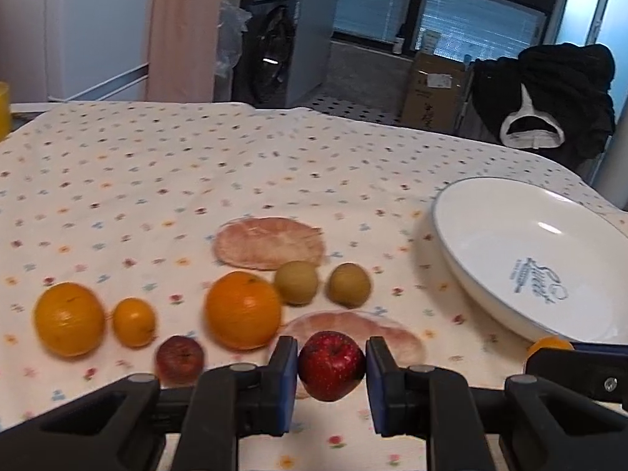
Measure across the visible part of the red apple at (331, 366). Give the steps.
True size ≈ 2.3 cm
Edge pixels: (331, 330), (331, 402)
Size in the image = 402 - 330 = 72 px
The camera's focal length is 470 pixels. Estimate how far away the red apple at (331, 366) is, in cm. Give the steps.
Distance = focal length · true size / size in the image = 470 · 2.3 / 72 = 15.0 cm
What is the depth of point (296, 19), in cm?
198.1
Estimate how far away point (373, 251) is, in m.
0.340
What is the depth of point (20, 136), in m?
0.353
